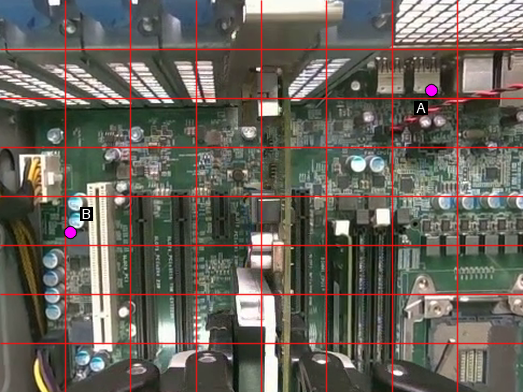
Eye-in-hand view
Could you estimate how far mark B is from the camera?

~211 millimetres

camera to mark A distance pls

~212 millimetres

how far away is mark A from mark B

~194 millimetres

